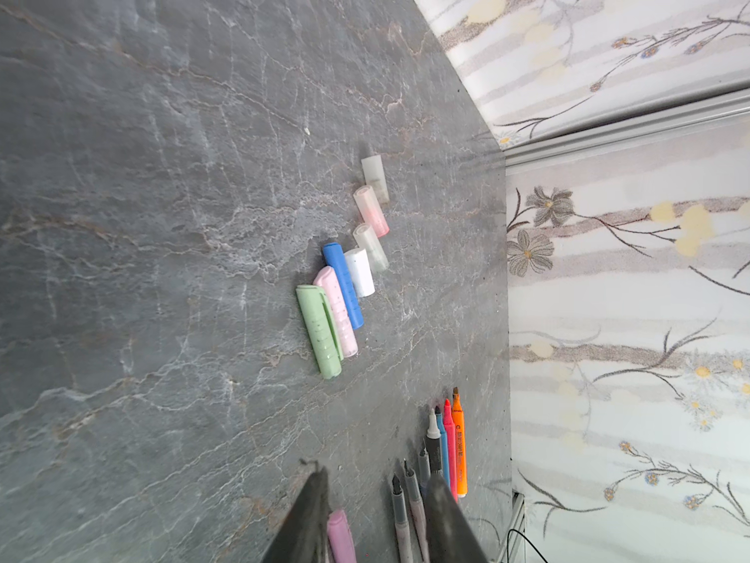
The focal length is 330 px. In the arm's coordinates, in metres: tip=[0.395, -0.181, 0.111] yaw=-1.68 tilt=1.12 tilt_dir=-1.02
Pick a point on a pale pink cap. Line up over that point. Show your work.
Pale pink cap: at (338, 310)
Where the gripper would land: (188, 436)
Offset right in the image ≈ 0.085 m
Offset up in the image ≈ 0.056 m
Image right, in the arm's axes = (cos(yaw), sin(yaw)) = (cos(-1.68), sin(-1.68)) = (-0.109, -0.994)
Image up, in the arm's axes = (-sin(yaw), cos(yaw)) = (0.994, -0.109)
Move = offset right * image right + offset up * image up = 0.085 * (-0.109, -0.994) + 0.056 * (0.994, -0.109) = (0.046, -0.091) m
Goal = tip + move = (0.395, -0.181) + (0.046, -0.091) = (0.441, -0.272) m
Length of the move = sqrt(0.046^2 + (-0.091)^2) = 0.102 m
Lined up to begin with (within 0.02 m)? 0.102 >= 0.02, so no
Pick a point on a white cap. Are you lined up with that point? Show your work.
White cap: at (360, 271)
Where the gripper would land: (188, 436)
Offset right in the image ≈ 0.107 m
Offset up in the image ≈ 0.083 m
Image right, in the arm's axes = (cos(yaw), sin(yaw)) = (cos(-1.68), sin(-1.68)) = (-0.109, -0.994)
Image up, in the arm's axes = (-sin(yaw), cos(yaw)) = (0.994, -0.109)
Move = offset right * image right + offset up * image up = 0.107 * (-0.109, -0.994) + 0.083 * (0.994, -0.109) = (0.071, -0.115) m
Goal = tip + move = (0.395, -0.181) + (0.071, -0.115) = (0.466, -0.296) m
Length of the move = sqrt(0.071^2 + (-0.115)^2) = 0.135 m
Lined up (within 0.02 m)? 0.135 >= 0.02, so no
